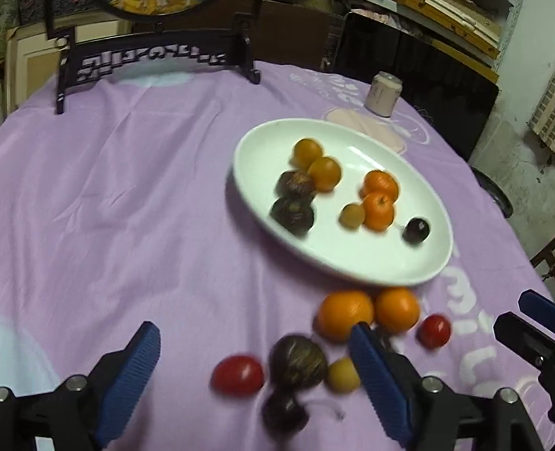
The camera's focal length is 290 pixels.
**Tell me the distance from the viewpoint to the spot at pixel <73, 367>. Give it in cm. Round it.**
14 centimeters

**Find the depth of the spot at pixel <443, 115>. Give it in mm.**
1260 millimeters

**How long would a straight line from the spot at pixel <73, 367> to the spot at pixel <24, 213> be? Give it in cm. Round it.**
17 centimeters

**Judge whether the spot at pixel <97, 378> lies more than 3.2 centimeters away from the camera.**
yes

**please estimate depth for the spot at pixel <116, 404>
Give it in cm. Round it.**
6 centimeters

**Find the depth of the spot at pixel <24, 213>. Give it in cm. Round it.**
21 centimeters

